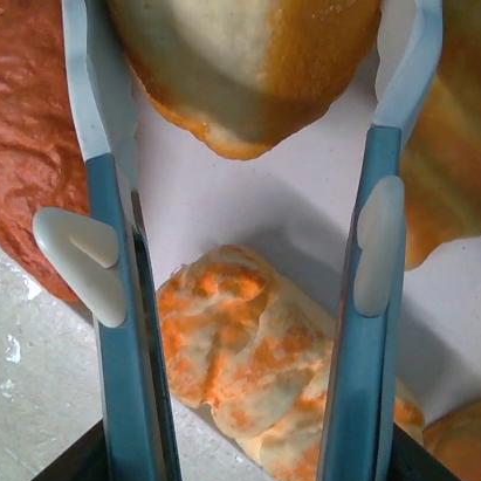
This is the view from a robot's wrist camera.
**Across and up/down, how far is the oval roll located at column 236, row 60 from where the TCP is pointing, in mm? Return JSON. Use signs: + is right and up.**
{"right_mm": -2, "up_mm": 69}

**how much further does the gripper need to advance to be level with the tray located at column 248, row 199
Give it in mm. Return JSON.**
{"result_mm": 112}

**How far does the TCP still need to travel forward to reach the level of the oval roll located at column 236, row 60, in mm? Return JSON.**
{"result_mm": 53}

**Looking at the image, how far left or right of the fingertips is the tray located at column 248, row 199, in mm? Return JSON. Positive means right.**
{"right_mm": 2}

